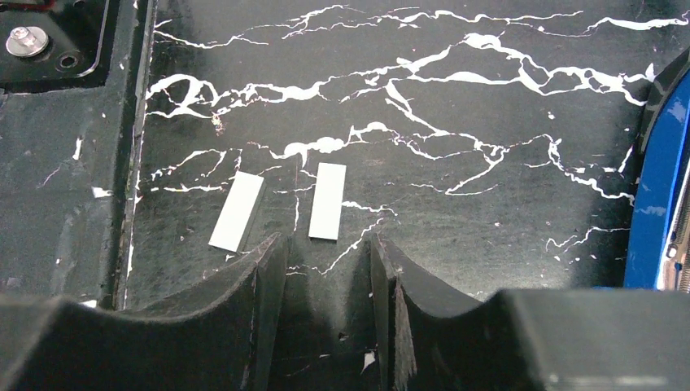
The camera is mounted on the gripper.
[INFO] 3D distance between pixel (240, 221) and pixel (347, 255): 4.8 centimeters
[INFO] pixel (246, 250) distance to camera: 15.2 centimeters
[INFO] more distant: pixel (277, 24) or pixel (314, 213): pixel (277, 24)
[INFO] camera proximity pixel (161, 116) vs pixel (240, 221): pixel (240, 221)
